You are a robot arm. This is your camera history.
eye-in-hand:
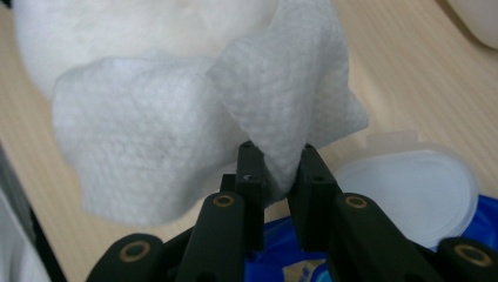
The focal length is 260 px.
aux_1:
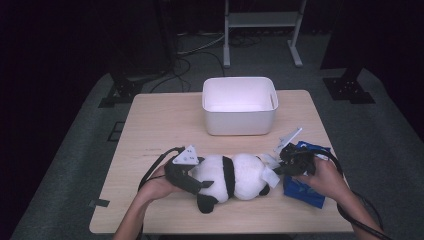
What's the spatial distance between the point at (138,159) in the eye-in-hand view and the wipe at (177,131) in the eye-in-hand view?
approximately 0.8 in
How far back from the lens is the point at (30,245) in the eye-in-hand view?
approximately 7.0 in
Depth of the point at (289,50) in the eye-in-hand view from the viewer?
approximately 3.1 in
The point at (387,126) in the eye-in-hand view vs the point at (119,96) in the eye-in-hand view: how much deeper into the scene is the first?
approximately 3.3 in
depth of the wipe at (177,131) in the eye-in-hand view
approximately 3.7 in
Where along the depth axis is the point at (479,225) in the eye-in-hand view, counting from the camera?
approximately 5.7 in
